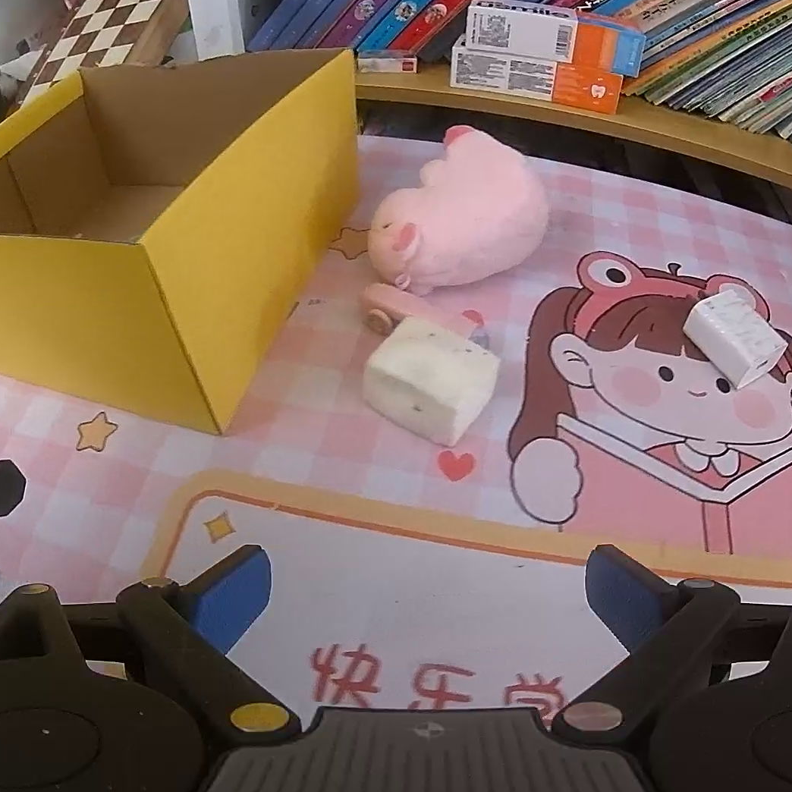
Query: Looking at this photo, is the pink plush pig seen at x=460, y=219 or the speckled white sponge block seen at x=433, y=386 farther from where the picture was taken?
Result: The pink plush pig
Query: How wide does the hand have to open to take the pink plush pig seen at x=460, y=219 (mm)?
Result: 72 millimetres
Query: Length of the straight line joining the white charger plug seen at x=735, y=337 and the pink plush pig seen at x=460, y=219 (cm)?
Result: 16.7 centimetres
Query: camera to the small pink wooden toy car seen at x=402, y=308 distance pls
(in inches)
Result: 11.4 inches
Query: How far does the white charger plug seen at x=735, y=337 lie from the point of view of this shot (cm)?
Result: 28.2 centimetres
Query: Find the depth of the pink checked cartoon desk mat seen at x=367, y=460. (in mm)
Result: 263 millimetres
